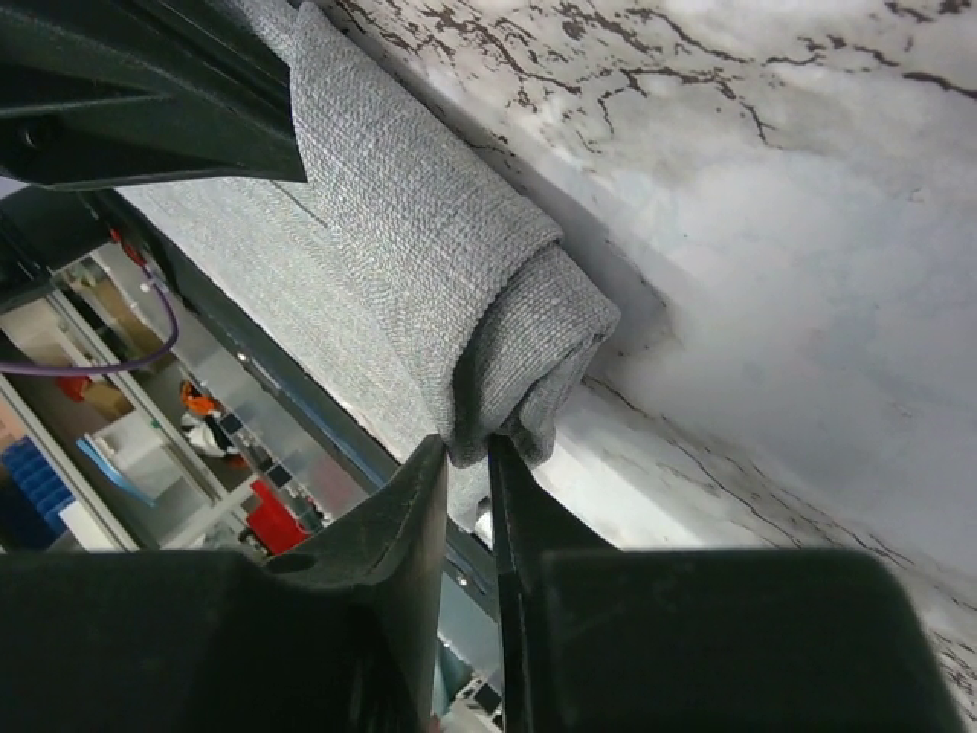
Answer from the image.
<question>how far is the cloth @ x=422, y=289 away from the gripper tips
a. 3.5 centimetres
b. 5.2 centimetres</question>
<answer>b.</answer>
